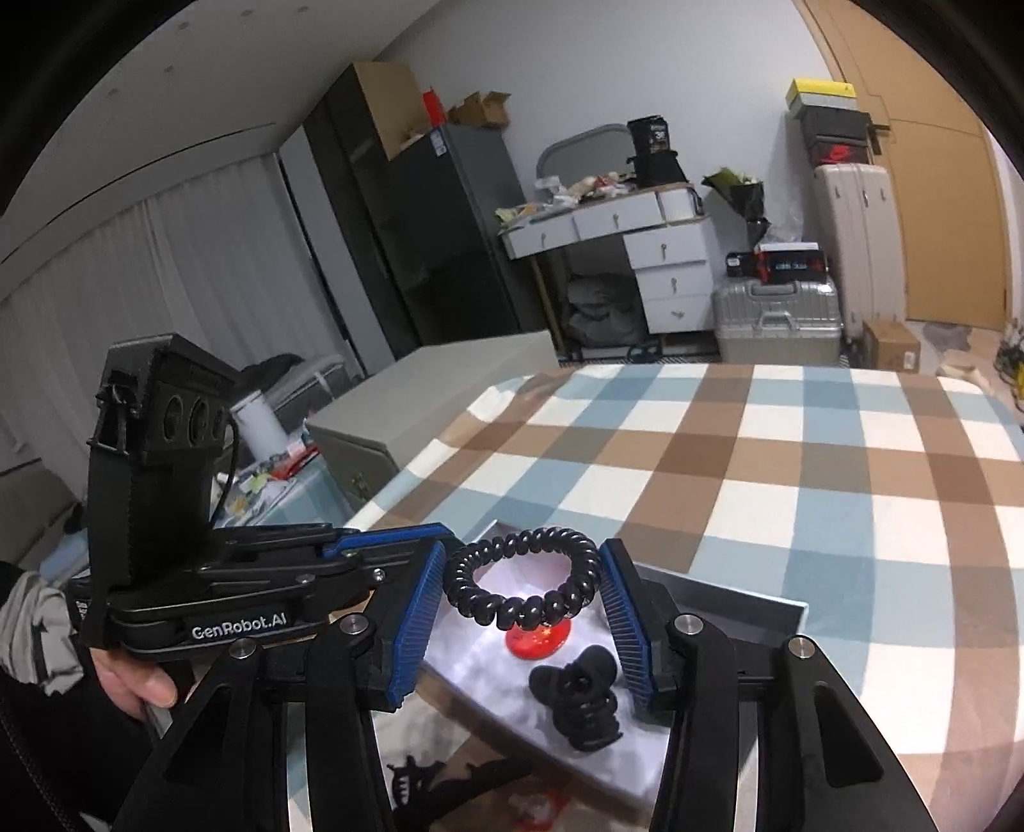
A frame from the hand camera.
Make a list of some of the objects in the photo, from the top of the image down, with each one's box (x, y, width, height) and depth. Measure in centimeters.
1. cardboard box: [448, 92, 62, 36]; 158.8 cm
2. silver suitcase: [714, 280, 128, 85]; 102.4 cm
3. silver suitcase: [265, 355, 94, 78]; 156.0 cm
4. gray open box: [476, 520, 332, 312]; 14.0 cm
5. red round object: [505, 620, 66, 40]; 21.1 cm

